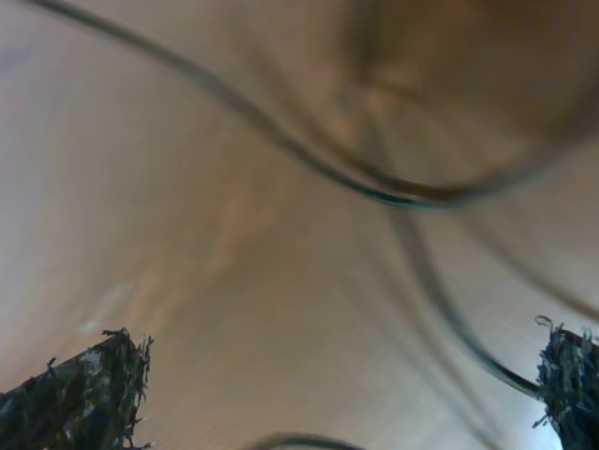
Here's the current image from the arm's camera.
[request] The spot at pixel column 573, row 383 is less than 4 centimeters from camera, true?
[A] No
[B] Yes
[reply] A
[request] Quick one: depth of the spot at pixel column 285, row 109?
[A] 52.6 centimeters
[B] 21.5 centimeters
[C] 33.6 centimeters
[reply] B
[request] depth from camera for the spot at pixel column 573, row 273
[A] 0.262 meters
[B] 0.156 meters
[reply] B
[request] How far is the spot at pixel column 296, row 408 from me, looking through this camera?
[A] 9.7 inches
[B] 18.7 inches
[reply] A
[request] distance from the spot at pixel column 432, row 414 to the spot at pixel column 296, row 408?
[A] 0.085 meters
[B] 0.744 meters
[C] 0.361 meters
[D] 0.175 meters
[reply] A
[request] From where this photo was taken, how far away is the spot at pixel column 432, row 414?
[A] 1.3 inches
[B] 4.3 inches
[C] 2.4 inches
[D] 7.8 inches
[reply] D
